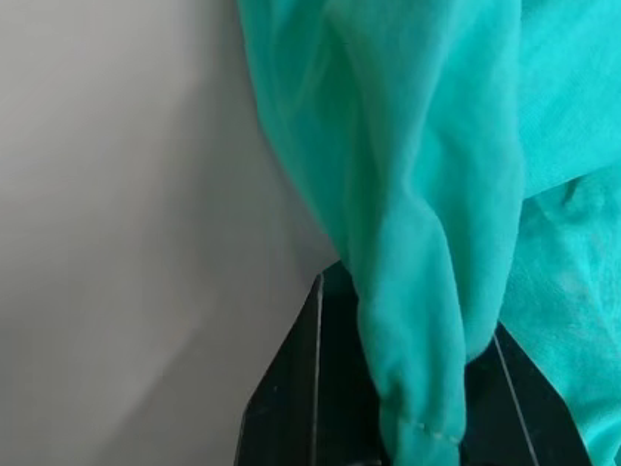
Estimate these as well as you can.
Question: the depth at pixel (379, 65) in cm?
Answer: 6.1

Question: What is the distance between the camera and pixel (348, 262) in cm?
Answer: 7.3

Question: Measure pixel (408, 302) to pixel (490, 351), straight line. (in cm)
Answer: 1.3

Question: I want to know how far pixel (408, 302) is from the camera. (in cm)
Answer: 6.0

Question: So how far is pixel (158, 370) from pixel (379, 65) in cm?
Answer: 5.8

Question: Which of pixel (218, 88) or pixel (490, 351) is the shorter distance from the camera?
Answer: pixel (490, 351)

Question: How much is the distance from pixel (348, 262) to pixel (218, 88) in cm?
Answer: 3.5

